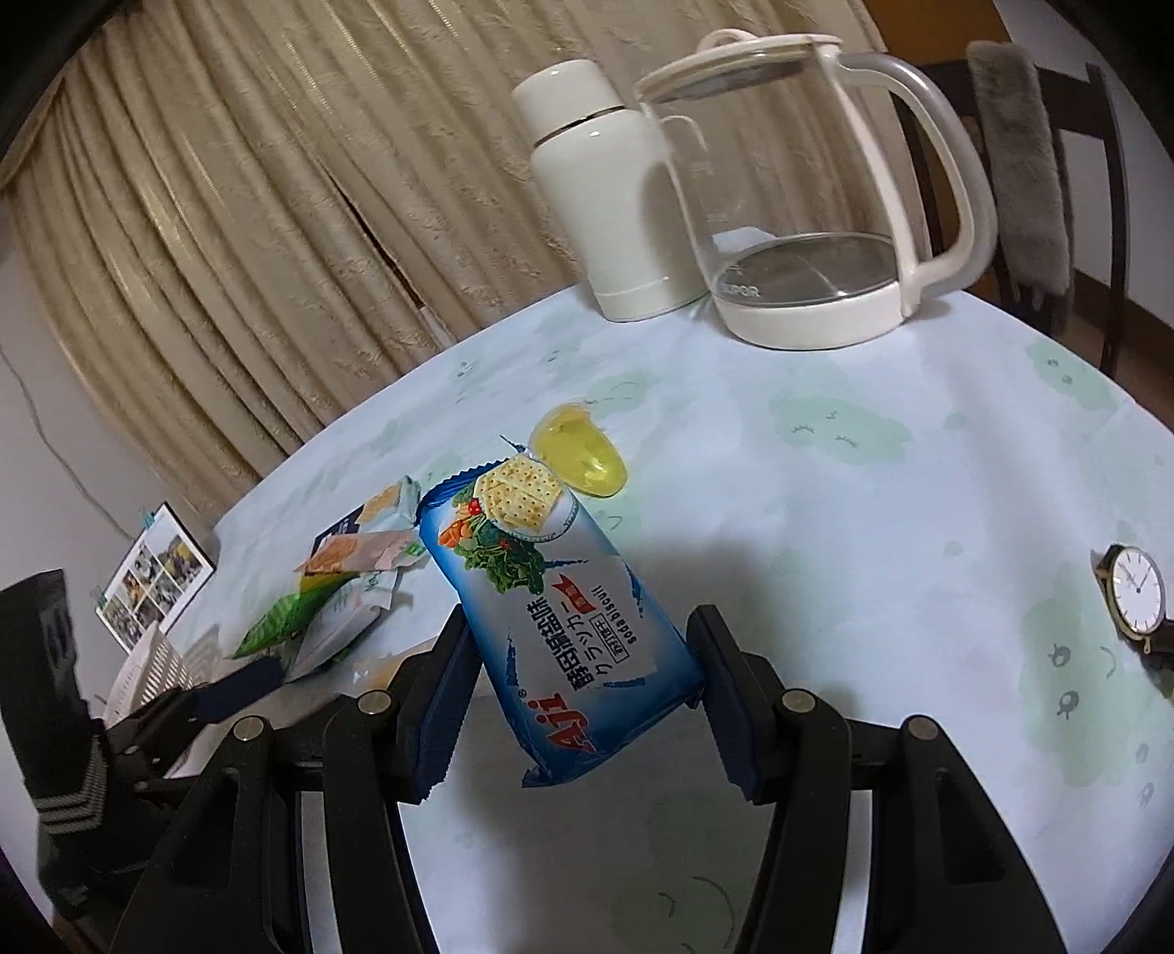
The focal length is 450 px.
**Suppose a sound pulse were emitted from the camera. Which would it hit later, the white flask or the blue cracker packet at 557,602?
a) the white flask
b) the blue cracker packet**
a)

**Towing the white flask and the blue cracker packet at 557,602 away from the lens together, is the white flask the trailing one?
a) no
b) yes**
a)

